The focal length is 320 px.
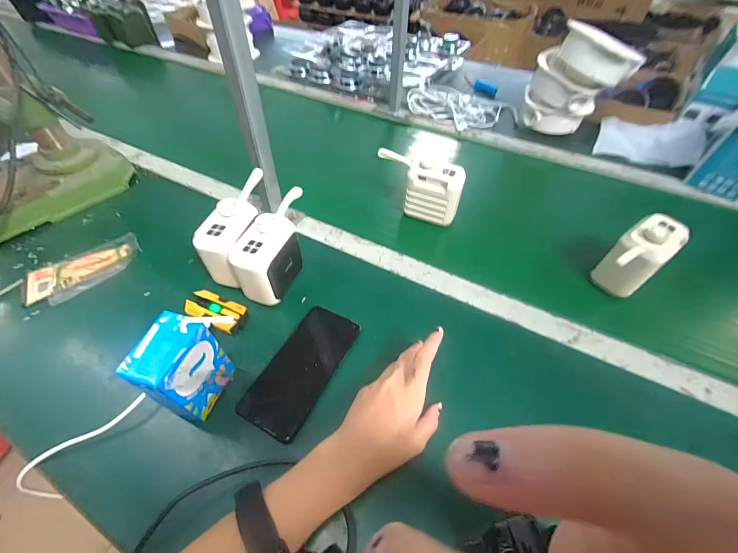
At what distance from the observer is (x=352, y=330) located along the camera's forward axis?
0.41 m

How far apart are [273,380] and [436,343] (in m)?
0.19

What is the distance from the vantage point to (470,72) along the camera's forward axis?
3.201 ft

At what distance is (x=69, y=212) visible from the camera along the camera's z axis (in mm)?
550

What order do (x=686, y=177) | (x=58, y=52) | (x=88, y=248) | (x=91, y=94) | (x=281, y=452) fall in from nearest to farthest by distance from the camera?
1. (x=281, y=452)
2. (x=88, y=248)
3. (x=686, y=177)
4. (x=58, y=52)
5. (x=91, y=94)

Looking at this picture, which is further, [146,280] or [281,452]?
[146,280]

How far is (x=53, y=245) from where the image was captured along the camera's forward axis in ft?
1.68

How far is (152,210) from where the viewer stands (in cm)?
56.1

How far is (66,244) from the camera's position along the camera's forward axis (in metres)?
0.51

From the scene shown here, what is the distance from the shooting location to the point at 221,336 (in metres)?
0.40

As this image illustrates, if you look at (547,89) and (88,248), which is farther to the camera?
(547,89)

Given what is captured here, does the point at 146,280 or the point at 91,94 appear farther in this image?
the point at 91,94

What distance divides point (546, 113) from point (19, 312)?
96.5 centimetres

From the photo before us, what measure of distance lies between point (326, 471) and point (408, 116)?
78.9 centimetres

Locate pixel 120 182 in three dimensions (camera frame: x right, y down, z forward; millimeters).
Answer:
(-464, -176, 602)

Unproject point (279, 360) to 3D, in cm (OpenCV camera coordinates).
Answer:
(-10.5, 10.0, 38.1)

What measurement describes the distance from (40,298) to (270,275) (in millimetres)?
337

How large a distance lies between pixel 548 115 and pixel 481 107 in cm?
17.8

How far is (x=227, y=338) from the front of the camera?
0.40 metres

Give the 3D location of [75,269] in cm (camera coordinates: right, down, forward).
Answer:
(-42.5, -1.0, 46.7)

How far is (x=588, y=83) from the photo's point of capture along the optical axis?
0.62 m

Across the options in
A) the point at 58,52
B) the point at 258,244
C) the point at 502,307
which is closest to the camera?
the point at 258,244

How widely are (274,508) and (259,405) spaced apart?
0.380 feet
